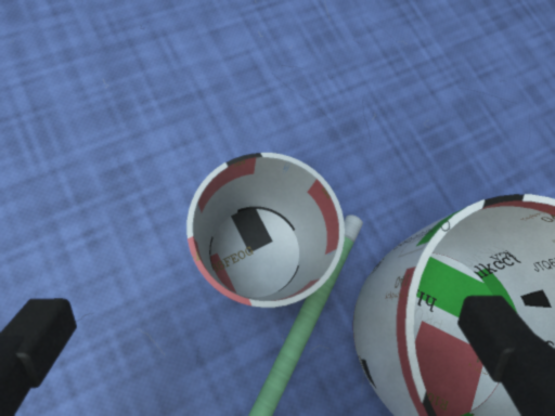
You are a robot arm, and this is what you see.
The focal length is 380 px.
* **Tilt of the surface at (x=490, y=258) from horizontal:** 80°
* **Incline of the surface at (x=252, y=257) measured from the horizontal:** 0°
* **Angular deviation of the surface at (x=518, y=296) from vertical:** 11°
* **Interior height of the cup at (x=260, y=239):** 0.054 m
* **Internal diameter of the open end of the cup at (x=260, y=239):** 0.048 m
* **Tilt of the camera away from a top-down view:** 17°
